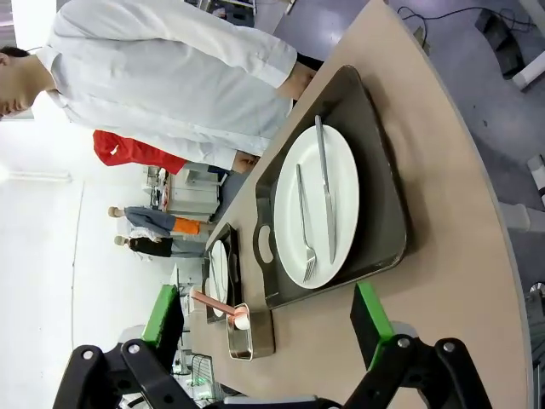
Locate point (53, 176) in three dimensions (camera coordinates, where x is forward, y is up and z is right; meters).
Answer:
(4.660, 0.619, -4.054)

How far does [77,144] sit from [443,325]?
17.876 ft

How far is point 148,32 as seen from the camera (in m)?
0.53

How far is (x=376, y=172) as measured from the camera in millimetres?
379

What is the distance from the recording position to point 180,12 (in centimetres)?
50.5

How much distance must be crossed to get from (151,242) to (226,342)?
170.97 inches

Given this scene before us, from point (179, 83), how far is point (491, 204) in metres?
0.64

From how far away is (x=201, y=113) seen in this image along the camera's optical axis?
2.307ft

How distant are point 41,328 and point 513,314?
578.3cm

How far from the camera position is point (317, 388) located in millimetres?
451

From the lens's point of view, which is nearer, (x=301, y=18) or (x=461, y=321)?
(x=461, y=321)

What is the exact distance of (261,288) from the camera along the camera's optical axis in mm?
710

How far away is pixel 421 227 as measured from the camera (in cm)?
30.8

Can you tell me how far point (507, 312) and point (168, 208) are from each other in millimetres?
4543

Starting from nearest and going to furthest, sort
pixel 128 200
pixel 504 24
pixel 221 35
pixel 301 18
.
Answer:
pixel 221 35
pixel 504 24
pixel 301 18
pixel 128 200

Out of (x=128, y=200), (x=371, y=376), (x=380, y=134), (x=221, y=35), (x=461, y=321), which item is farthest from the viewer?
(x=128, y=200)

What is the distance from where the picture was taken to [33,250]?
165.31 inches

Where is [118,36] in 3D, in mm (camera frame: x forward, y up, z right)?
(520, 367, -325)

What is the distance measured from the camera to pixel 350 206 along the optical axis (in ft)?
1.30

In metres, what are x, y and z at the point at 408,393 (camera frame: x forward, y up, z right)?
(0.283, -0.207, 0.153)

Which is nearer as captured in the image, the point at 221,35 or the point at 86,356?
the point at 86,356

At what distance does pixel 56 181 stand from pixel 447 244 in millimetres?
6243

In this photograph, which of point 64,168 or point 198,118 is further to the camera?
point 64,168
